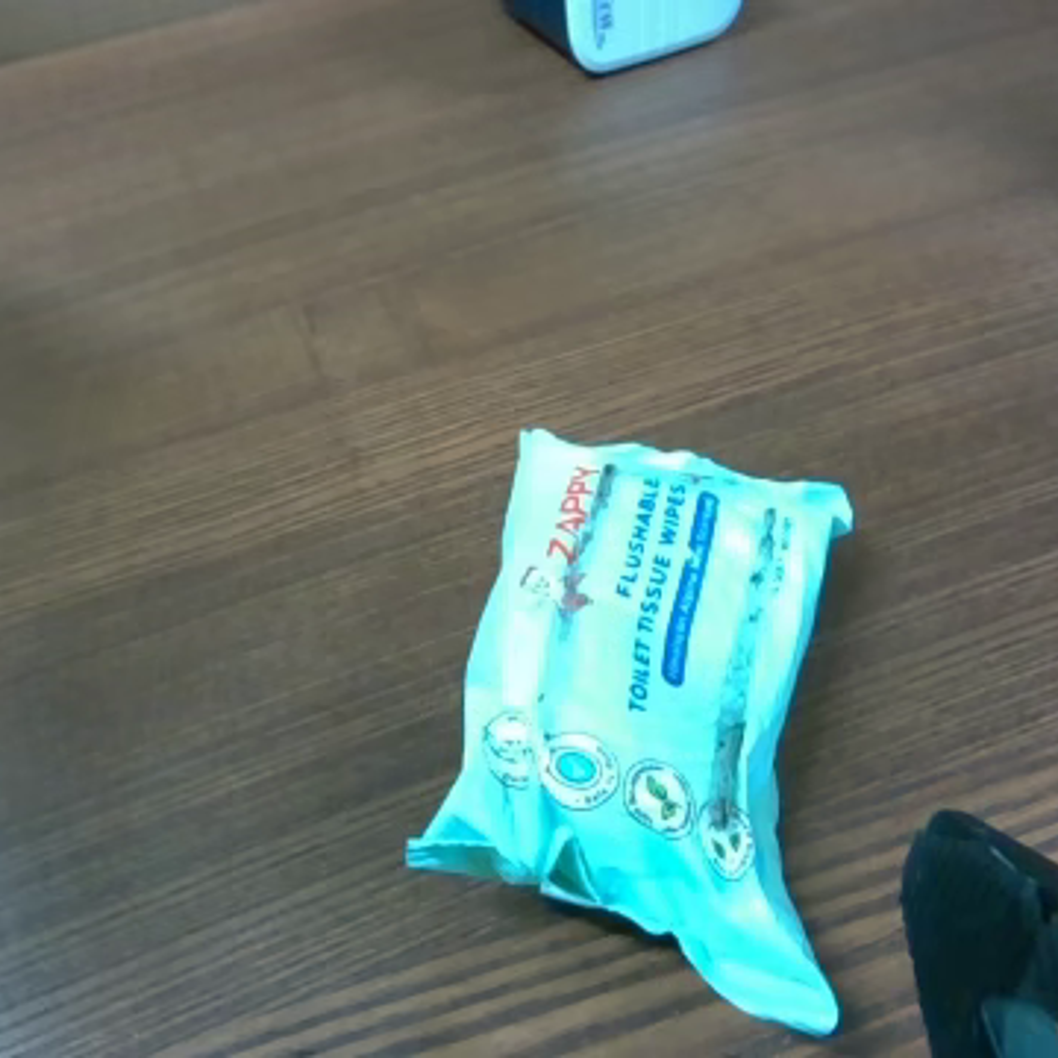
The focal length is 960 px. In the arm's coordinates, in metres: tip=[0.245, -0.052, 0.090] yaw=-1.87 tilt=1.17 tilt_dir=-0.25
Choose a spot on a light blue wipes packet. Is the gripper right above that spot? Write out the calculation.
Light blue wipes packet: at (645, 627)
Spot straight below the gripper: below the picture
Offset right in the picture ~ 0.038 m
Offset up in the picture ~ 0.073 m
Picture right, in the arm's axes = (cos(yaw), sin(yaw)) = (cos(-1.87), sin(-1.87)) = (-0.295, -0.956)
Picture up, in the arm's axes = (-sin(yaw), cos(yaw)) = (0.956, -0.295)
Move = offset right * picture right + offset up * picture up = 0.038 * (-0.295, -0.956) + 0.073 * (0.956, -0.295) = (0.059, -0.058) m
Target = tip + move = (0.245, -0.052) + (0.059, -0.058) = (0.304, -0.110) m
Length of the move = sqrt(0.059**2 + (-0.058)**2) = 0.083 m
Lined up (within 0.02 m)? 0.083 >= 0.02, so no
